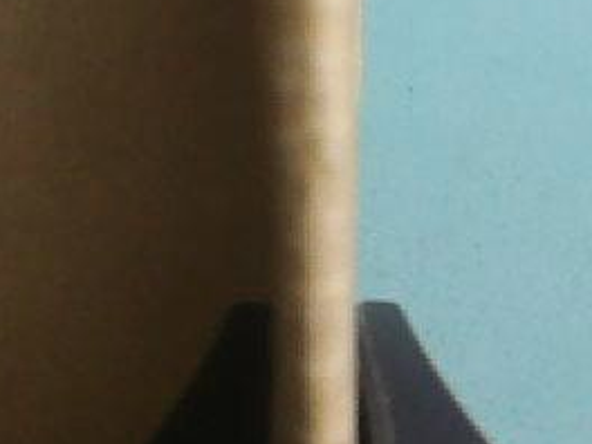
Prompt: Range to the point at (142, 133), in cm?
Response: Approx. 16.4 cm.

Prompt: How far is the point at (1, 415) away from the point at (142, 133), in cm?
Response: Approx. 5.2 cm.

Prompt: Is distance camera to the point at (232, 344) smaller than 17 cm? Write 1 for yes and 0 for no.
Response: 1

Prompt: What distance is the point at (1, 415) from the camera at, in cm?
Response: Approx. 18.1 cm.

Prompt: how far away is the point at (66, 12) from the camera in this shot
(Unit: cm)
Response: Approx. 15.8 cm.

